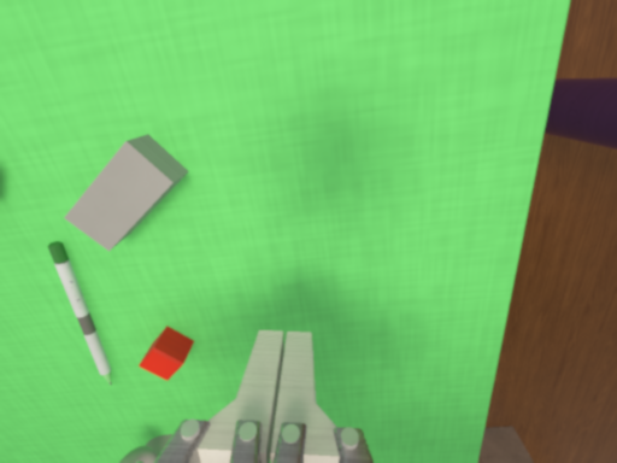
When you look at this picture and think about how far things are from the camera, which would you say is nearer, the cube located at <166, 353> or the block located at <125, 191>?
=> the block
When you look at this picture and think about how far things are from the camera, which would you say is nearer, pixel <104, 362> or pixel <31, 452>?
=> pixel <104, 362>
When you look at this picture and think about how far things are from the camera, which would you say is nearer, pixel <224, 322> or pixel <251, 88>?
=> pixel <251, 88>
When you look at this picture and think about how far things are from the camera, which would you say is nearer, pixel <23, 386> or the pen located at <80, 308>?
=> the pen located at <80, 308>
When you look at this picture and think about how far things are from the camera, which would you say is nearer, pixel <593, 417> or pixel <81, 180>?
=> pixel <81, 180>
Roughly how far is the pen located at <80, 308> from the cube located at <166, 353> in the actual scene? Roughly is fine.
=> 0.07 metres
